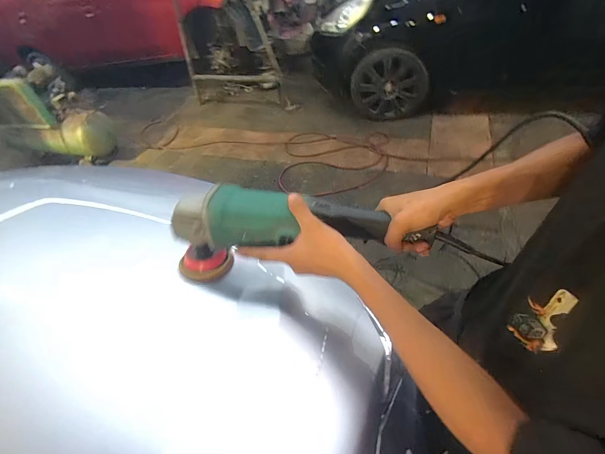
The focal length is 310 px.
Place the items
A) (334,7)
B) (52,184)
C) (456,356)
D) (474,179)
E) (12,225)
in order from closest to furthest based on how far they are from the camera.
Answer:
1. (456,356)
2. (474,179)
3. (52,184)
4. (12,225)
5. (334,7)

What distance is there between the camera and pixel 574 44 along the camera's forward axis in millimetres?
1771

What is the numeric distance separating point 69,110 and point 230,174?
1130 millimetres

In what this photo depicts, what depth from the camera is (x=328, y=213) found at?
439 mm

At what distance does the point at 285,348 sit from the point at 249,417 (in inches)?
11.03

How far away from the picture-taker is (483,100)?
2090 mm

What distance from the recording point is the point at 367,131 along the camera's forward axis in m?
2.454

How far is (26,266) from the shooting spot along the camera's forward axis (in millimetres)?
1781

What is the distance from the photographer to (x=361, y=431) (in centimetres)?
39.8

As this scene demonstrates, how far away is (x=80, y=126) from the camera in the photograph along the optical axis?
210.9 centimetres

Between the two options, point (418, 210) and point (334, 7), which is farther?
point (334, 7)

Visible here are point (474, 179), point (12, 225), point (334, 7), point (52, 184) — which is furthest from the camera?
point (334, 7)

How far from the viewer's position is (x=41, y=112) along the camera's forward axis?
6.521 feet

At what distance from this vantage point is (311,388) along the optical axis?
119.0 cm

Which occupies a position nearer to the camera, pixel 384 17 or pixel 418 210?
pixel 418 210

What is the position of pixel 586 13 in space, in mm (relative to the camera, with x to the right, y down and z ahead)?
(1529, -1148, 1651)

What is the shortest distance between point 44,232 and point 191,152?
1107mm

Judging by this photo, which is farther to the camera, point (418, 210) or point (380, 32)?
point (380, 32)

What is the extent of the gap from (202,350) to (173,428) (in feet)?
1.000

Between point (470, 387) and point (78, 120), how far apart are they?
8.616ft

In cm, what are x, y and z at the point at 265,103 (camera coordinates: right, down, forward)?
(-33.0, -110.6, 273.9)

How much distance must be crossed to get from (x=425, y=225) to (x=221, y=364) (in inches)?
45.56

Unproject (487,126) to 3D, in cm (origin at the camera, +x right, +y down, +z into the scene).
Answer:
(114.4, -62.1, 190.1)
